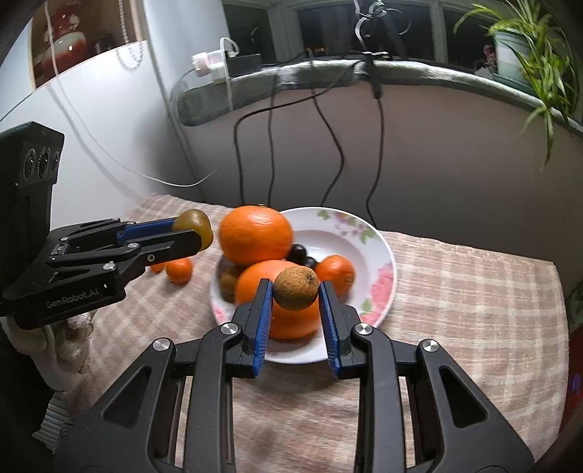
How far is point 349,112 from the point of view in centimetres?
30.4

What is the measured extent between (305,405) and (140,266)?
0.159m

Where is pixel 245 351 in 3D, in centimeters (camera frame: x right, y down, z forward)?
(-1.7, 4.3, 7.0)

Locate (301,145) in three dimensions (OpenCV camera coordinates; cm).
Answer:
(1.4, -15.2, 38.3)

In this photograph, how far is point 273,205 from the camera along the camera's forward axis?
517mm

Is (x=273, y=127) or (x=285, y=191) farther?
(x=285, y=191)

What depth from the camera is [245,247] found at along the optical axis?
18.7 cm

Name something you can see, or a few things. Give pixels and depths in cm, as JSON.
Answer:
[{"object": "oranges", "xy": [256, 235], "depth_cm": 18.6}, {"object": "brown kiwi", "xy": [296, 287], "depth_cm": 11.2}, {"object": "plate", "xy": [383, 251], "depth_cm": 20.4}]

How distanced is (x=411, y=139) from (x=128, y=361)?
1.590ft

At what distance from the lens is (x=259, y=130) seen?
15.55 inches

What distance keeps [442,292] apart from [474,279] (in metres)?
0.049

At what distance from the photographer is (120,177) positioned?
38.6 cm

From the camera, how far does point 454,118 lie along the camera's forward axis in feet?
0.748

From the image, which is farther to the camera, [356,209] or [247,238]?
[356,209]

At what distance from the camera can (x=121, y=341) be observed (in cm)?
19.4

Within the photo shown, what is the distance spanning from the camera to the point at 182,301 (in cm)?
23.6

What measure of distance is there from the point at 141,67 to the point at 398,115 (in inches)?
22.13

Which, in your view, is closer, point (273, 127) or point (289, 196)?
point (273, 127)
